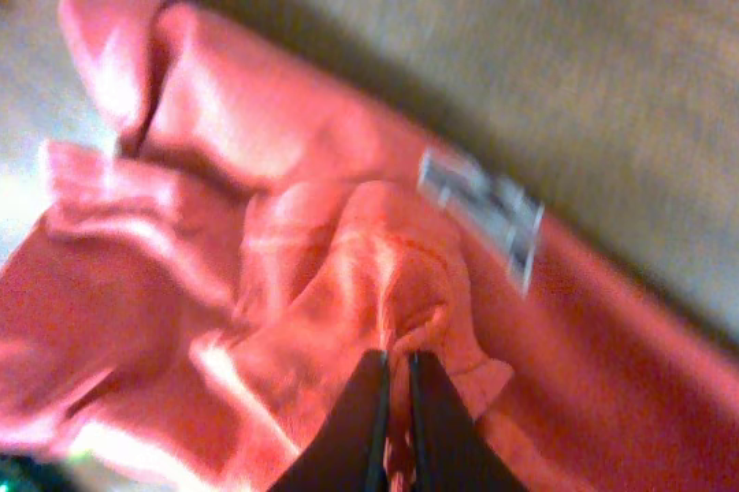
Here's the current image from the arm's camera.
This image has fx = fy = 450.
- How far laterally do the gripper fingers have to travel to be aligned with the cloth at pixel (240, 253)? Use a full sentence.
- The arm's lateral step to align the jaws with the cloth at pixel (240, 253) is 4.9 cm to the left.
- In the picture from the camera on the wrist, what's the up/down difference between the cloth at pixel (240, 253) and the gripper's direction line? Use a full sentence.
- To bring the jaws onto the cloth at pixel (240, 253) vertically in the wrist view, the gripper should travel 1.1 cm up.
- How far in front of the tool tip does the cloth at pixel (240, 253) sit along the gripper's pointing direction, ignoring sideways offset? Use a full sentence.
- The fingertips would draw level with the cloth at pixel (240, 253) after a forward move of 5.2 cm.
